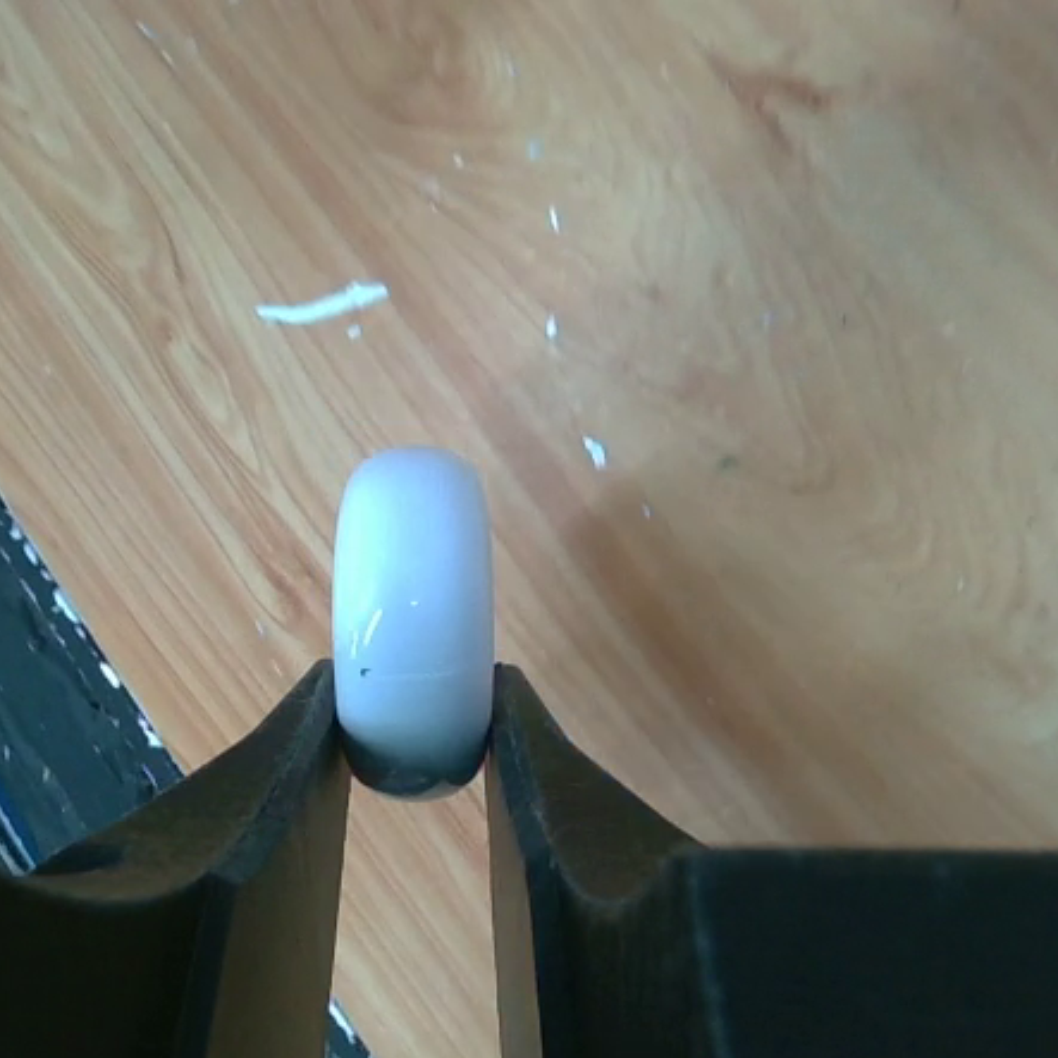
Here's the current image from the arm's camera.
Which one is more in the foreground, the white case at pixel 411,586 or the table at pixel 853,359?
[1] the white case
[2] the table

1

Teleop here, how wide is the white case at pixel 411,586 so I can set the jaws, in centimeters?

2.0 centimeters

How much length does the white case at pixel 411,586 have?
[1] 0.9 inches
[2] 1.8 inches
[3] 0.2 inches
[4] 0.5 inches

2

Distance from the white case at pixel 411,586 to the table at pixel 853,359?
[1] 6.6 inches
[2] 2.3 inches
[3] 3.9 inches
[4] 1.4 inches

3

